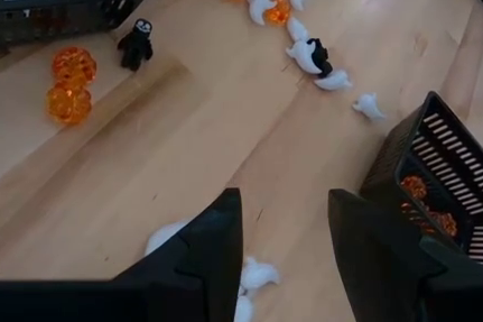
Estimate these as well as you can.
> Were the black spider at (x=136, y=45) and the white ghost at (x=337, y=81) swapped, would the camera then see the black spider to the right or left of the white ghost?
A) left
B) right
B) right
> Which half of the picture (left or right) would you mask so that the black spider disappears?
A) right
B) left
B) left
